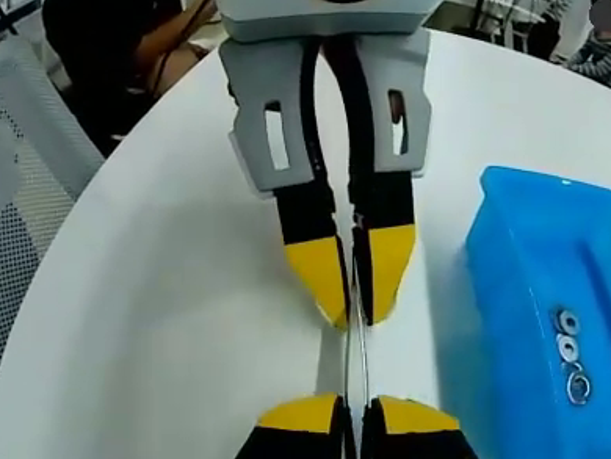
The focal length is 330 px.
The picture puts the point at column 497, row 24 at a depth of 61.7in.
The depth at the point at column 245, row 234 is 7.5in.
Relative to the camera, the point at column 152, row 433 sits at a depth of 4.6in.
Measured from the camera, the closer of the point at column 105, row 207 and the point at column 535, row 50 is the point at column 105, row 207.
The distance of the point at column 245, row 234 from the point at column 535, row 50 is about 96.0in.
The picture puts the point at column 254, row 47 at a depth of 4.4in.
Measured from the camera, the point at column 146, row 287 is 6.6in away.
